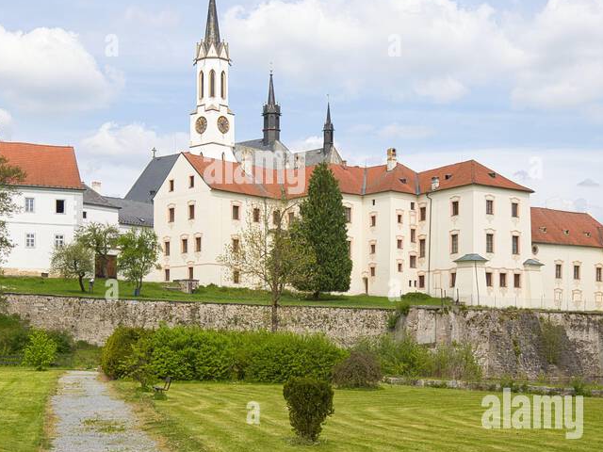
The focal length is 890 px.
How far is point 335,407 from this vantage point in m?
23.9

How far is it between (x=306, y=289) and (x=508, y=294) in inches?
620

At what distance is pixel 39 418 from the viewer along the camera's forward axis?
19.1 meters

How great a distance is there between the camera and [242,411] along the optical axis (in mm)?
21993

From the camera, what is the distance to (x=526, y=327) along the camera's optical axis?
5116 centimetres

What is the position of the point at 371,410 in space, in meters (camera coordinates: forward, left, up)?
(23.53, -1.83, -4.84)

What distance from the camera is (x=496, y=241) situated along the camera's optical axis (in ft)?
215

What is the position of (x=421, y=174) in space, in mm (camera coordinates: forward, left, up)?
(72821, -9749, 4192)

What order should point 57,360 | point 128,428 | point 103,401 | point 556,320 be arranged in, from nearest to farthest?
point 128,428 → point 103,401 → point 57,360 → point 556,320

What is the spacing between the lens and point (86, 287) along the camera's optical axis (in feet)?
187

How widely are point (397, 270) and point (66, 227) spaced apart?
1005 inches

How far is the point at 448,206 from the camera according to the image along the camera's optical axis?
6704 cm

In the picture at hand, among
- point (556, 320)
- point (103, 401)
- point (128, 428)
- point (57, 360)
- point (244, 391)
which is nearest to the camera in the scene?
point (128, 428)

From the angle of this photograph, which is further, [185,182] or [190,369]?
[185,182]

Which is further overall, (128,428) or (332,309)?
(332,309)

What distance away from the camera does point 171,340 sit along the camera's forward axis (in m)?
31.5

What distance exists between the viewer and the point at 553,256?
73.7 m

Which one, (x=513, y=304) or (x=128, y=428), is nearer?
(x=128, y=428)

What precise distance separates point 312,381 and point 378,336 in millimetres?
37707

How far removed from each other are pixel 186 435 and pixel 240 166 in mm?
55653

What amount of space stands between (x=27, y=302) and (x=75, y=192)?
2292 centimetres

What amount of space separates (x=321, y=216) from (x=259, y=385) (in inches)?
1280

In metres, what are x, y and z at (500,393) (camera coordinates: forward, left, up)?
(31.11, -6.86, -5.77)
